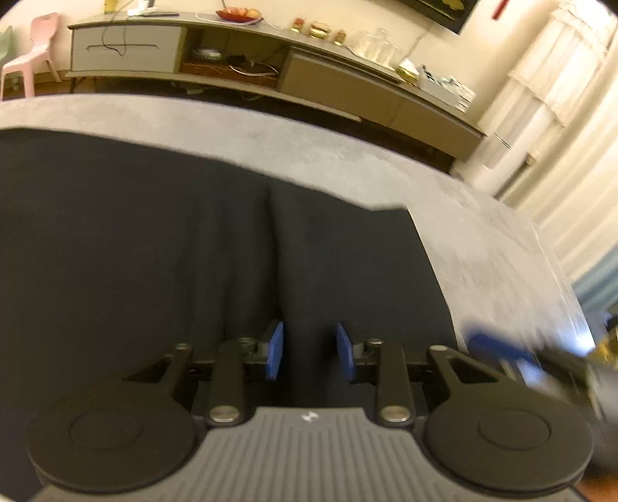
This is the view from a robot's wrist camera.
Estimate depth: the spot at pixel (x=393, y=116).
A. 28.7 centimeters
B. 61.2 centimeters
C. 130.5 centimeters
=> C.
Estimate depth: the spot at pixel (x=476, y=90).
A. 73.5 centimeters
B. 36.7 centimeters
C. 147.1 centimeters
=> C.
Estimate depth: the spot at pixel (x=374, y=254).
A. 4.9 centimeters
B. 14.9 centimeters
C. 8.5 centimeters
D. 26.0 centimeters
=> D.
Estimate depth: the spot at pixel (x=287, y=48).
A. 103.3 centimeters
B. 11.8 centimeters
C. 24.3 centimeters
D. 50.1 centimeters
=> A.
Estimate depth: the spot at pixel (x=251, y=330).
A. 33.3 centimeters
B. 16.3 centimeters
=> B.
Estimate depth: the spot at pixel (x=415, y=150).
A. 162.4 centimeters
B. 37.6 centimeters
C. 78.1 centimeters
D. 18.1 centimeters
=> A.
